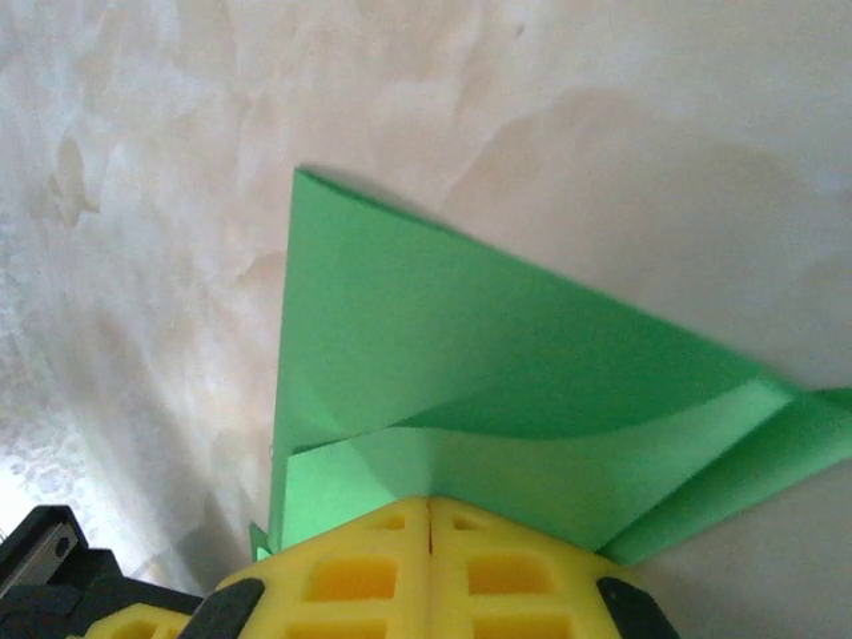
TCP delta to the green paper located at (450, 369):
right 0.3 centimeters, up 3.0 centimeters and forward 0.3 centimeters
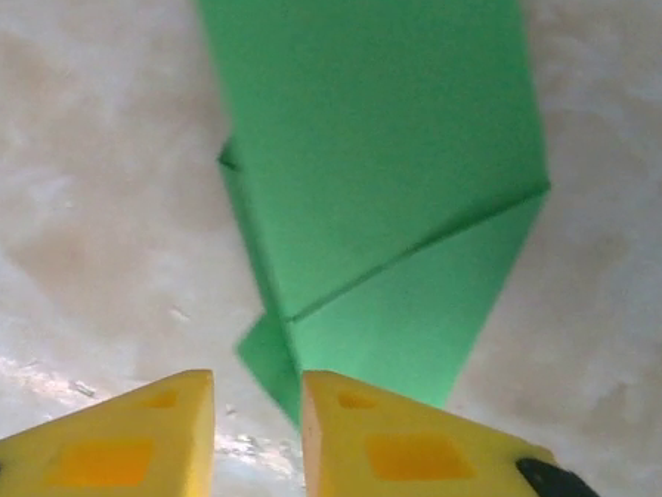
TCP delta to the green sheet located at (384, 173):
right 3.5 centimeters, up 0.5 centimeters and forward 7.4 centimeters
